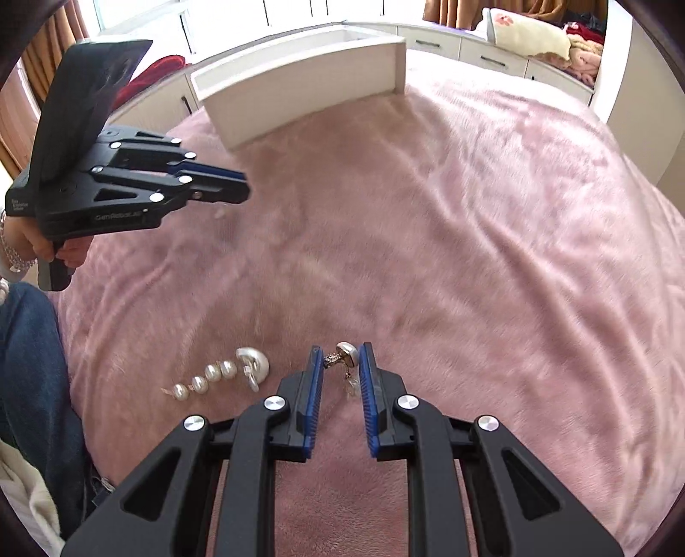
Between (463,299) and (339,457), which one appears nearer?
(339,457)

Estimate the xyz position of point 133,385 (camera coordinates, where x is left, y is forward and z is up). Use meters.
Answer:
(0.183, 0.164, -0.088)

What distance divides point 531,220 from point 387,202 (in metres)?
0.136

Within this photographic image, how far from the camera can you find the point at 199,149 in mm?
303

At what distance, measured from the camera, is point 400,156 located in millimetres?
243

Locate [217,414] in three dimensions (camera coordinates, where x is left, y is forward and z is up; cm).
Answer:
(8.8, 15.5, -9.2)

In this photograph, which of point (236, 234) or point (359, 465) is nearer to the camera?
point (359, 465)

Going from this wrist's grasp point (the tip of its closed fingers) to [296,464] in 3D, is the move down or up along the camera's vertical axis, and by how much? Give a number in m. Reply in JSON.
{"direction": "down", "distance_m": 0.076}

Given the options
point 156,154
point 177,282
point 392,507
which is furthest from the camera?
point 177,282

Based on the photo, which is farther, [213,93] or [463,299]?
[213,93]

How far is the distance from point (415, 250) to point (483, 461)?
161 millimetres

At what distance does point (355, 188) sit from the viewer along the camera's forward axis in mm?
229

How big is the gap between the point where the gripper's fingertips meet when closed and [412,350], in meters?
0.053

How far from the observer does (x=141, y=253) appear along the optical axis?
0.227 meters

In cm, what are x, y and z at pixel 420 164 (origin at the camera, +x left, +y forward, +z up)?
(-7.8, 23.8, 12.1)

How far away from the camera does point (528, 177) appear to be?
0.209m

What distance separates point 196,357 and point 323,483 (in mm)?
129

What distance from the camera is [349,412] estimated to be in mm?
148

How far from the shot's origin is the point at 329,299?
18.7 centimetres

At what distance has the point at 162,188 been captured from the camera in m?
0.117

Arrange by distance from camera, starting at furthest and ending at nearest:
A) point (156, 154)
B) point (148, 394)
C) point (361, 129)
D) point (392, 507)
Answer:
point (361, 129)
point (148, 394)
point (156, 154)
point (392, 507)

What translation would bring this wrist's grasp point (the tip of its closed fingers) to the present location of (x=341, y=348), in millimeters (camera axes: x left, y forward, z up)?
(2, -5, 6)

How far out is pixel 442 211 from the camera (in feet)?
0.671

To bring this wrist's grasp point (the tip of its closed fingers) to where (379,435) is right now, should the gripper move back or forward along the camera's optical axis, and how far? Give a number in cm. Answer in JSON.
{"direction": "back", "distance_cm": 6.4}

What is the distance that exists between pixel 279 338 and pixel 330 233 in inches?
3.63

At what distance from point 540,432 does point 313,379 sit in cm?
14.4

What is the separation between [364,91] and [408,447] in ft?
1.378
